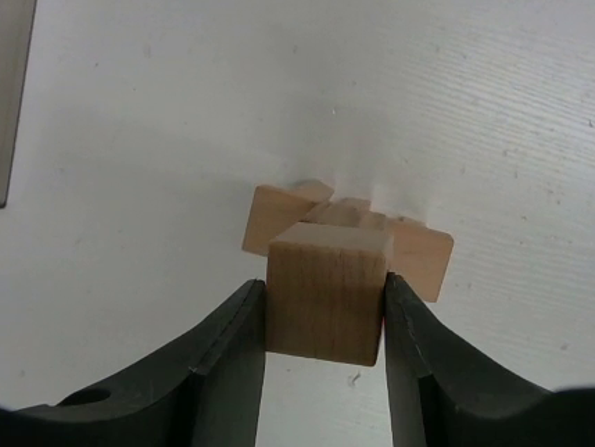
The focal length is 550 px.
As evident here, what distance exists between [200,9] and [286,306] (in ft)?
0.79

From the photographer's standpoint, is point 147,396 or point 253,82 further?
point 253,82

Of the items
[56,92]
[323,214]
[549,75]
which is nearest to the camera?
[323,214]

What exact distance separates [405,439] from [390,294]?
0.124 feet

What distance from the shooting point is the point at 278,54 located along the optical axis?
31.9 centimetres

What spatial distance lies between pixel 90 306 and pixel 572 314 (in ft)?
0.98

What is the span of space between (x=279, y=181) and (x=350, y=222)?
0.431 ft

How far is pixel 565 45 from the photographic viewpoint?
29.1 cm

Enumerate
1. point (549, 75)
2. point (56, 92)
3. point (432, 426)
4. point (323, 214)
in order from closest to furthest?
point (432, 426), point (323, 214), point (549, 75), point (56, 92)

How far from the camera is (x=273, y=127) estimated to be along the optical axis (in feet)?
1.07

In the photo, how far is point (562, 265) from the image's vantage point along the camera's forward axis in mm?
308

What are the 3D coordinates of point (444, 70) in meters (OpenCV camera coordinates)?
(0.084, -0.087, 0.304)

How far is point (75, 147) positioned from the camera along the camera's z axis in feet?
1.14

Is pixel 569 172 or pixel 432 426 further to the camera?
pixel 569 172

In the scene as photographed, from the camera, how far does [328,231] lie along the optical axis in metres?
0.16

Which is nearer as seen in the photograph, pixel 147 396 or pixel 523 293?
pixel 147 396

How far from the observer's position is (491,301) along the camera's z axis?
1.044ft

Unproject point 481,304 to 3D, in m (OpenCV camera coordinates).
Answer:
(0.110, 0.048, 0.319)

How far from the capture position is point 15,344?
375 mm

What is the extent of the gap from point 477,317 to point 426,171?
93 mm

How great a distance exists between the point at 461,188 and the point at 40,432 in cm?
29.3

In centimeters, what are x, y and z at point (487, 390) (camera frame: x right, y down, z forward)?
(2.5, 2.2, 7.2)

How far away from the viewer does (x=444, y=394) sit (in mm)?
69
